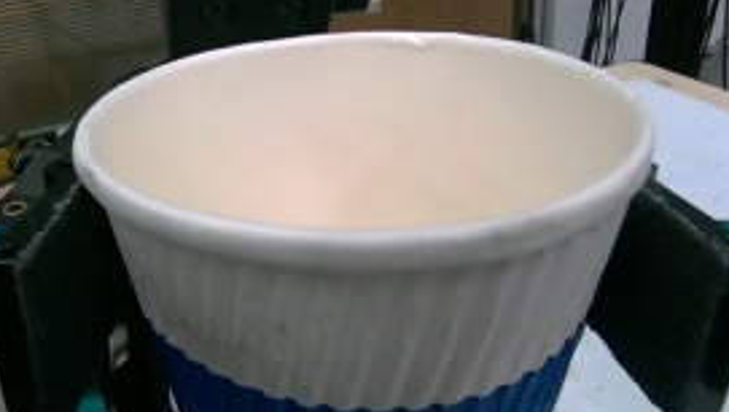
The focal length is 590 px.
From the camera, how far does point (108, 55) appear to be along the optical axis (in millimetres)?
1965

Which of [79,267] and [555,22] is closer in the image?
[79,267]

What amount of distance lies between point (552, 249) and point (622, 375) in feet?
0.917

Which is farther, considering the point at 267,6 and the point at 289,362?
the point at 267,6

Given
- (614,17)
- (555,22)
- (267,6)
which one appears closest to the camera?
(267,6)

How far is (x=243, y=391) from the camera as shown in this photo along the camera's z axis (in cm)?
6.7

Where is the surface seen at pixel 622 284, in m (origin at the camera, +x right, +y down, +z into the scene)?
(0.037, 0.011, 0.089)

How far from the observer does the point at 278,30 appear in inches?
6.58

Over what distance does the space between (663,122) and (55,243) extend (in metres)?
0.568

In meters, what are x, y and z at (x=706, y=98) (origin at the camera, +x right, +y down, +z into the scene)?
(0.322, -0.102, 0.596)

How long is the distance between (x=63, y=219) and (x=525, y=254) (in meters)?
0.056

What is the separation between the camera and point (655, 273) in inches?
3.25

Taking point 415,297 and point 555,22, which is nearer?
point 415,297

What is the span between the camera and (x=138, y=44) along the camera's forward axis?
1.992 meters

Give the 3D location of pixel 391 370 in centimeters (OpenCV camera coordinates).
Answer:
(0.3, 1.7, 6.1)

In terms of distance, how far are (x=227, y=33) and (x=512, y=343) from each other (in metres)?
0.129

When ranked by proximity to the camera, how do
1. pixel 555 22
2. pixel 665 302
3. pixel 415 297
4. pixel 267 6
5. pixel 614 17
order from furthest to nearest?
pixel 555 22, pixel 614 17, pixel 267 6, pixel 665 302, pixel 415 297

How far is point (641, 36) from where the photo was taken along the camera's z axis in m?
1.477

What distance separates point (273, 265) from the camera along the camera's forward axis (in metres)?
0.054

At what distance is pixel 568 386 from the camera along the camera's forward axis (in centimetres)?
30.1

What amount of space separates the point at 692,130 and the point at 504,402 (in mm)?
530

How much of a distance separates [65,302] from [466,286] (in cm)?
5.1

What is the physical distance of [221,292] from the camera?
0.059 m
